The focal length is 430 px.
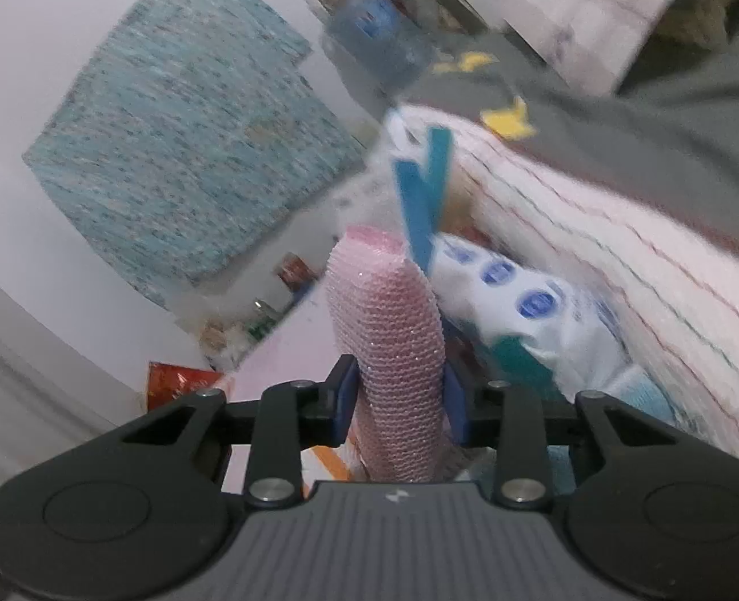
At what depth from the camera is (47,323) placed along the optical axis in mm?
1449

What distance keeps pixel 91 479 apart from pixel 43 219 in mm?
2028

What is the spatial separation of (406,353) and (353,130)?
5.001 feet

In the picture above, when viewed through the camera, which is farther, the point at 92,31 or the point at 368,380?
the point at 92,31

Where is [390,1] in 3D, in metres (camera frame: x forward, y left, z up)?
(1.346, -0.060, 1.138)

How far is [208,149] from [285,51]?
1.606ft

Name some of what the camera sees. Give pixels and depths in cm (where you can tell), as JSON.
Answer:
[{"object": "dark grey sheet", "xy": [678, 103]}, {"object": "teal patterned cloth", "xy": [180, 144], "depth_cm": 152.3}, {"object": "white checked blanket", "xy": [678, 281]}]

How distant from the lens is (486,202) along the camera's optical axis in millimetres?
205

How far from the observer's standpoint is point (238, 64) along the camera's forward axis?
1452 millimetres

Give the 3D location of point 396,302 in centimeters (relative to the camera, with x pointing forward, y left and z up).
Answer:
(11.8, -0.8, -0.1)

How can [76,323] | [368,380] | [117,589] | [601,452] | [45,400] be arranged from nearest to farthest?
[117,589]
[601,452]
[368,380]
[45,400]
[76,323]

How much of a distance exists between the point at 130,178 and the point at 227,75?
57.5cm

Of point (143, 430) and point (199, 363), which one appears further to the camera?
point (199, 363)

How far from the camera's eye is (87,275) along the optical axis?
158.7 centimetres

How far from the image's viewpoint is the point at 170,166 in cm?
154.3

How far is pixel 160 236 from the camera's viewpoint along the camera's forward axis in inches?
64.08

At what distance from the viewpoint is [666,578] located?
0.111 feet

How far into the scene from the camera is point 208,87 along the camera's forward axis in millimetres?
1461
